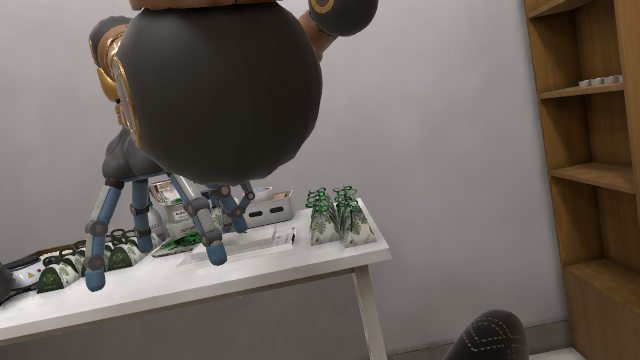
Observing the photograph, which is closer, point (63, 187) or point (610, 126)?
point (610, 126)

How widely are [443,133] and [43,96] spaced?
1347 millimetres

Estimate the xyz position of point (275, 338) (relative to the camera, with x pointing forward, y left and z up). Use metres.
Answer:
(1.538, 0.161, -0.573)

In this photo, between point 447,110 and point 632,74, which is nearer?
point 632,74

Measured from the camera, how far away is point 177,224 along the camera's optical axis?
124.2cm

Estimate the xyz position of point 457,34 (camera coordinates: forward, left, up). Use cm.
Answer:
(140.3, -45.4, 48.0)

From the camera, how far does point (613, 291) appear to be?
49.46 inches

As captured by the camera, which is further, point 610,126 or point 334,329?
point 334,329

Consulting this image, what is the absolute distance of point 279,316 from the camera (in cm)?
152.7

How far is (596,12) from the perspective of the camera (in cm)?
126.8

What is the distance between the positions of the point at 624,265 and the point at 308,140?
3.645ft

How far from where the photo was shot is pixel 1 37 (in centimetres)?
139.2

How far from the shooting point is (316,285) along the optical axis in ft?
4.965

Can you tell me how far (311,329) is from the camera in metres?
1.535

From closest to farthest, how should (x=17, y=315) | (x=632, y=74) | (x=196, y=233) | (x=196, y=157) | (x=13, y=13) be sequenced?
(x=196, y=157), (x=17, y=315), (x=632, y=74), (x=196, y=233), (x=13, y=13)

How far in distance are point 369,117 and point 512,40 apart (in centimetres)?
53.3

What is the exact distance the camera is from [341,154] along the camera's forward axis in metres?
1.452

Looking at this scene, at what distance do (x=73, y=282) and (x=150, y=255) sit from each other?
0.192m

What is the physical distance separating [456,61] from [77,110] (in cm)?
127.7

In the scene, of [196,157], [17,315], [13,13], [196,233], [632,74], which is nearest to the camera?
[196,157]

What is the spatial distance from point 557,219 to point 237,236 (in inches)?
43.19

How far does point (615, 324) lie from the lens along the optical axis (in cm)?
125.1

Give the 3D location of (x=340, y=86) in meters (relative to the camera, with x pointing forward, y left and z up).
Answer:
(1.422, -0.069, 0.313)
